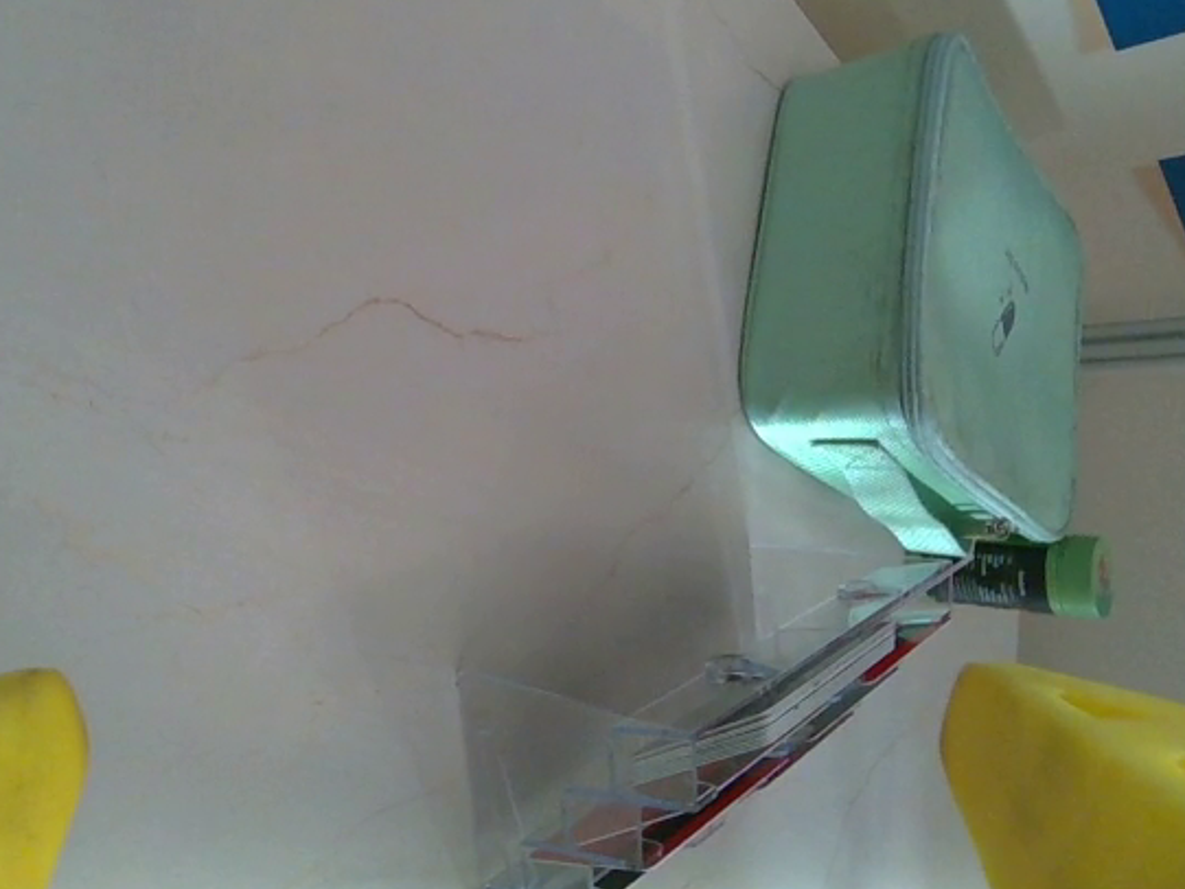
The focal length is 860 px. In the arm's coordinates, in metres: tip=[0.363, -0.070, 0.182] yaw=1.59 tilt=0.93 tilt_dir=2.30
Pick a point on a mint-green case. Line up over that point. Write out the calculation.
Mint-green case: pixel (912, 283)
Spot straight below the gripper: (33, 588)
Offset right in the image: about 0.332 m
Offset up in the image: about 0.109 m
Image right, in the arm's axes = (cos(yaw), sin(yaw)) = (cos(1.59), sin(1.59)) = (-0.019, 1.000)
Image up, in the arm's axes = (-sin(yaw), cos(yaw)) = (-1.000, -0.019)
Move = offset right * image right + offset up * image up = 0.332 * (-0.019, 1.000) + 0.109 * (-1.000, -0.019) = (-0.115, 0.330) m
Goal = tip + move = (0.363, -0.070) + (-0.115, 0.330) = (0.248, 0.260) m
Length of the move = sqrt((-0.115)^2 + 0.330^2) = 0.349 m
Lined up already (within 0.02 m)? 0.349 >= 0.02, so no
